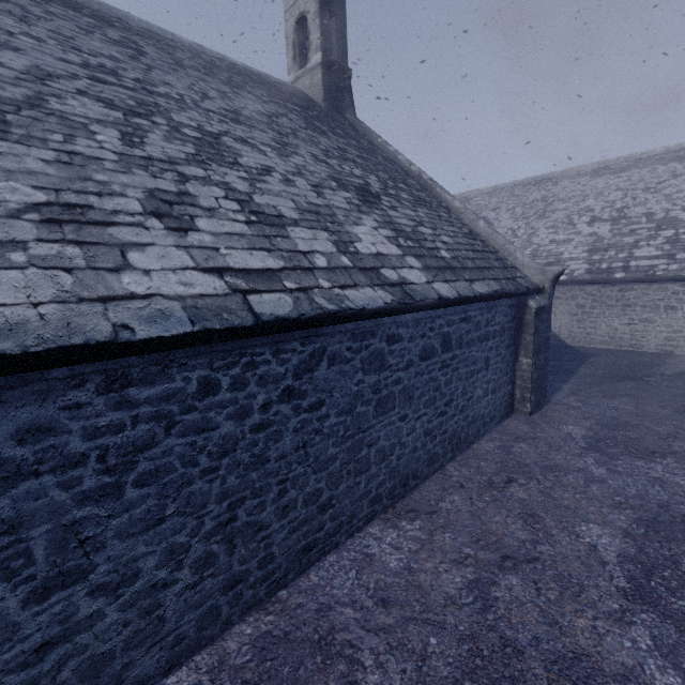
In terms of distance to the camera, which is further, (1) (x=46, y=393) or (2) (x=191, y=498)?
(2) (x=191, y=498)

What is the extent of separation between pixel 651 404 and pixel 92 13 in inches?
572

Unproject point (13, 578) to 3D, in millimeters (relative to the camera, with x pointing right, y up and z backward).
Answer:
(-2031, -1456, -2113)

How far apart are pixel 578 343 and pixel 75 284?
1769 centimetres

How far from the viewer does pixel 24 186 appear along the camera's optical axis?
8.92 feet

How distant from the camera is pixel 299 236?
4266mm

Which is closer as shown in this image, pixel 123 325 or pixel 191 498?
pixel 123 325

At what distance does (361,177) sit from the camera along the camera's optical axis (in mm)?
7195

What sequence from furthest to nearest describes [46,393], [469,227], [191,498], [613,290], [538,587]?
[613,290] → [469,227] → [538,587] → [191,498] → [46,393]

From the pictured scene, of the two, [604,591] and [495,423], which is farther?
[495,423]

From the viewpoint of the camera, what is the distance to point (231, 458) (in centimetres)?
307

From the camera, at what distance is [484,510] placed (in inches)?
186

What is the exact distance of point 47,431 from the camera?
2.16 m

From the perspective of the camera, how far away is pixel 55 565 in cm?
225

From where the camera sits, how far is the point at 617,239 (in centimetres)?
1487

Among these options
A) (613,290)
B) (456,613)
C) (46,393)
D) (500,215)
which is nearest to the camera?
(46,393)

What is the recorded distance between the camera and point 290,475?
355 centimetres

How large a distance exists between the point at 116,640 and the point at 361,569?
7.56ft

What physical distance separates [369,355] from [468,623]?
2.79 metres

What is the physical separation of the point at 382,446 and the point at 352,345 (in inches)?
61.0

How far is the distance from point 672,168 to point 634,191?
1.83 m

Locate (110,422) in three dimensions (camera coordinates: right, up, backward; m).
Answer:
(-1.62, -0.56, -2.39)

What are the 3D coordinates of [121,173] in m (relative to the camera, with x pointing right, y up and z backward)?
(-2.21, 1.68, -3.42)
